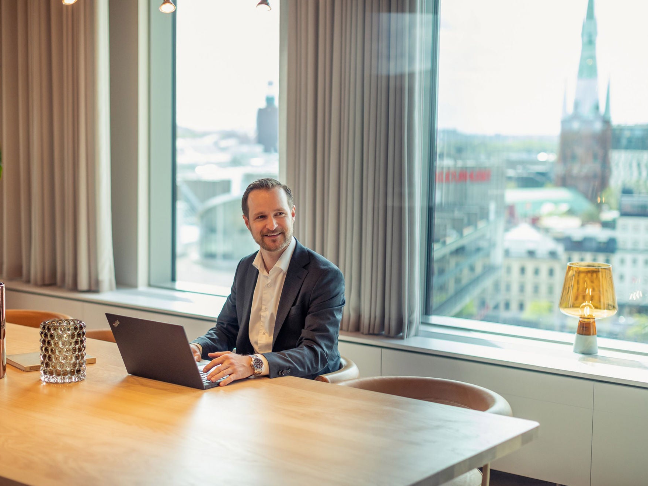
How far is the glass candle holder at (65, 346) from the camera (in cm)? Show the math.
Edges: (62, 318), (62, 383)
Real size ≈ 17.7 cm
Size in pixels = 383 − 318 = 65 px
Focal length ≈ 690 px
Depth = focal length × real size / size in pixels = 690 × 17.7 / 65 = 187.9 cm
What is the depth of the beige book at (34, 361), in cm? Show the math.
Edges: (8, 364), (91, 355)
Real size ≈ 25.1 cm
Size in pixels = √((91 − 8)² + (364 − 355)²) = 83 px
Depth = focal length × real size / size in pixels = 690 × 25.1 / 83 = 208.7 cm
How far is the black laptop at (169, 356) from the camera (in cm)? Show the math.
Edges: (106, 314), (218, 384)
Real size ≈ 35.8 cm
Size in pixels = √((218 − 106)² + (384 − 314)²) = 132 px
Depth = focal length × real size / size in pixels = 690 × 35.8 / 132 = 187.1 cm
